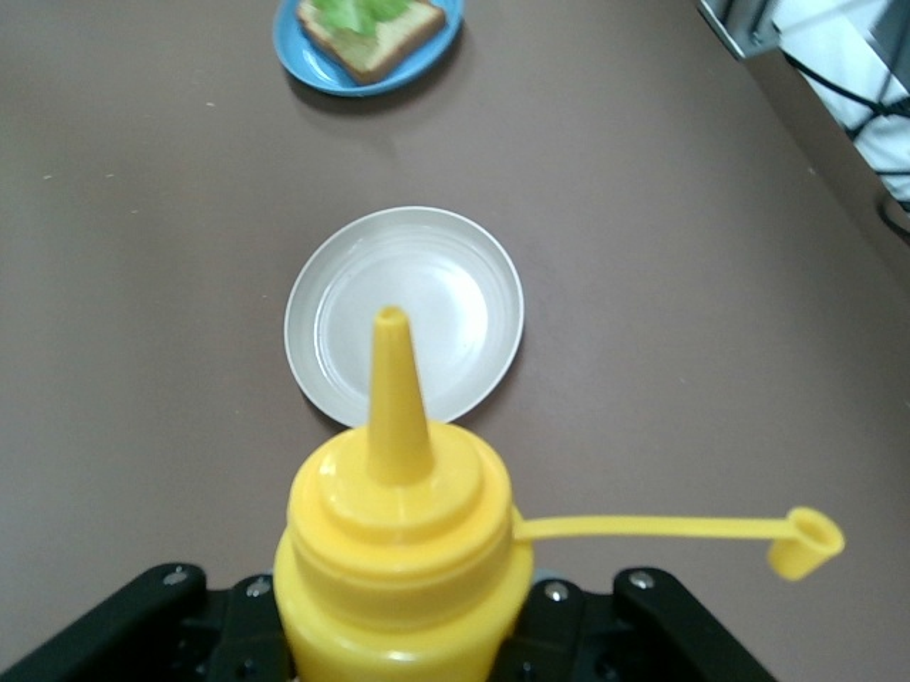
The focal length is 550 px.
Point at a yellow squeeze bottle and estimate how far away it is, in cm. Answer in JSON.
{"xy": [403, 569], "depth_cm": 8.6}
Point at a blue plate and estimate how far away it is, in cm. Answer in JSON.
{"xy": [302, 57], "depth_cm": 56.9}
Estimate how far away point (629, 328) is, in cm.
44.2
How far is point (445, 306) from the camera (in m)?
0.464
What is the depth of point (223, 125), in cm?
57.6
